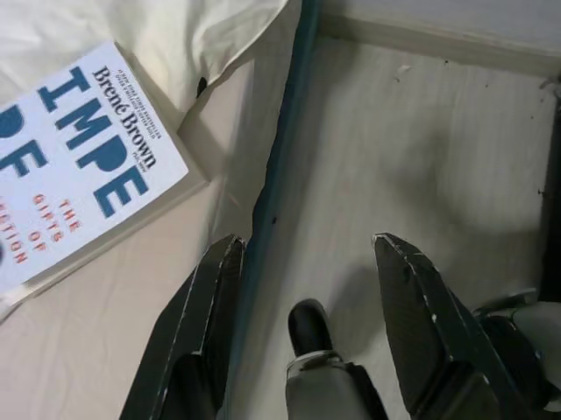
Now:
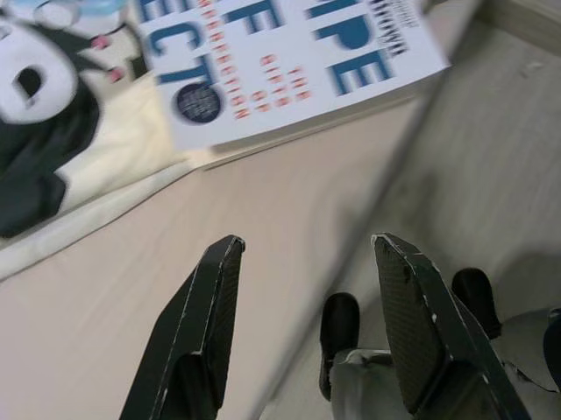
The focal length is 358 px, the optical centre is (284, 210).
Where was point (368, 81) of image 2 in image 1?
[128, 199]
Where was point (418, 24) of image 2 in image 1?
[163, 133]
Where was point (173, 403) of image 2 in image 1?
on the gripper
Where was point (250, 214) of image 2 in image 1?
[83, 329]
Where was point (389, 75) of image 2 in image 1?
[146, 188]
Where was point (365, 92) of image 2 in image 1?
[127, 210]
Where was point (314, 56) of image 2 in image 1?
[78, 186]
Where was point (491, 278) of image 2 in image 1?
hidden
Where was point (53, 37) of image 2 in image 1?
out of view
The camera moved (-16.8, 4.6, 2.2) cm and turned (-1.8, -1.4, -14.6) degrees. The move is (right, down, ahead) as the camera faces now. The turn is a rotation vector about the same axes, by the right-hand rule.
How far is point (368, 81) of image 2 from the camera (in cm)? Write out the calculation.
In image 1: (128, 199)
Lens distortion: small
Corrected for the turn = (128, 199) rotated by (1.8, 1.4, 14.6) degrees = (147, 150)
Disparity in x = 147 − 368 = -221 px
Pixels from centre = 147 − 284 = -137 px
Depth = (focal length × move right − pixels from centre × move ahead) ÷ disparity = (358 × (-16.8) − (-137) × 2.2) ÷ (-221) = (-6014.4 − (-301.4)) ÷ (-221) = -5713 ÷ (-221) = 25.9 cm
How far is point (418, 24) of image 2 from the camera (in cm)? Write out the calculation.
In image 1: (163, 133)
Lens distortion: small
Corrected for the turn = (163, 133) rotated by (1.8, 1.4, 14.6) degrees = (196, 95)
Disparity in x = 196 − 418 = -222 px
Pixels from centre = 196 − 284 = -88 px
Depth = (focal length × move right − pixels from centre × move ahead) ÷ disparity = (358 × (-16.8) − (-88) × 2.2) ÷ (-222) = (-6014.4 − (-193.6)) ÷ (-222) = -5820.8 ÷ (-222) = 26.2 cm
